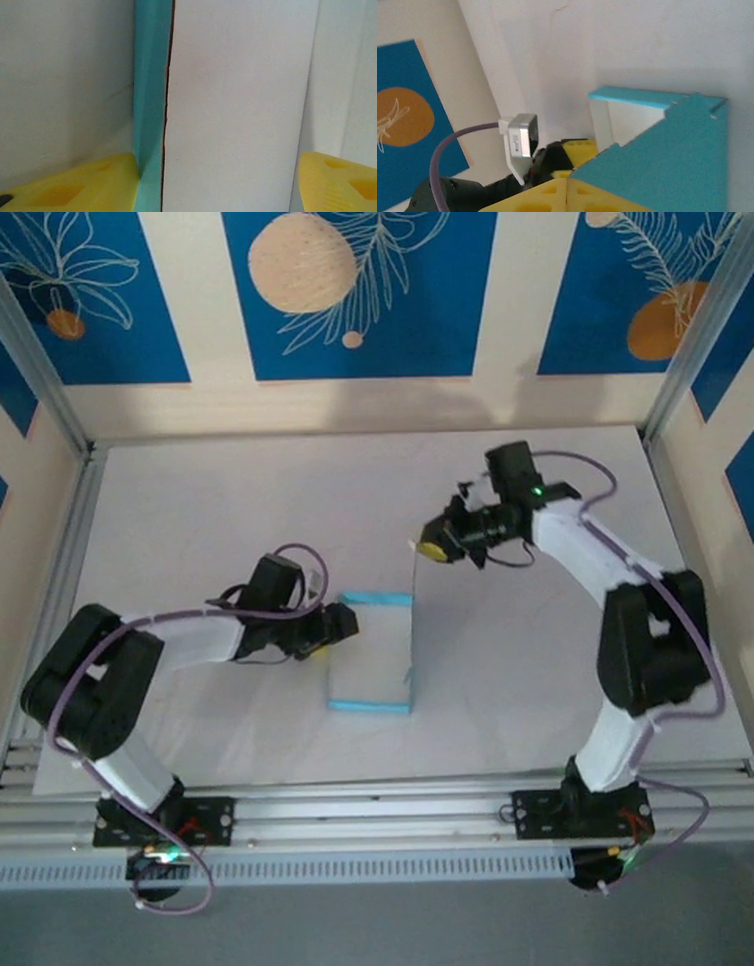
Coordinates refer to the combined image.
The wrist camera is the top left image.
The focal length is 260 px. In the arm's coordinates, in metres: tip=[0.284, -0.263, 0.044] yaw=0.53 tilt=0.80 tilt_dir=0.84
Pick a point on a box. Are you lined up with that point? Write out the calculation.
Box: at (233, 81)
Where the gripper would land if it went straight down: (174, 141)
Gap right in the picture ≈ 0.035 m
Gap up in the picture ≈ 0.019 m
Picture right, in the arm's axes = (cos(yaw), sin(yaw)) = (cos(0.53), sin(0.53)) = (0.863, 0.506)
Picture up, in the arm's axes = (-sin(yaw), cos(yaw)) = (-0.506, 0.863)
Move = gap right × picture right + gap up × picture up = 0.035 × (0.863, 0.506) + 0.019 × (-0.506, 0.863) = (0.021, 0.034) m
Goal = tip + move = (0.284, -0.263) + (0.021, 0.034) = (0.305, -0.229) m
Distance to move = √(0.021² + 0.034²) = 0.040 m
Lined up (within 0.02 m)? 0.040 ≥ 0.02, so no
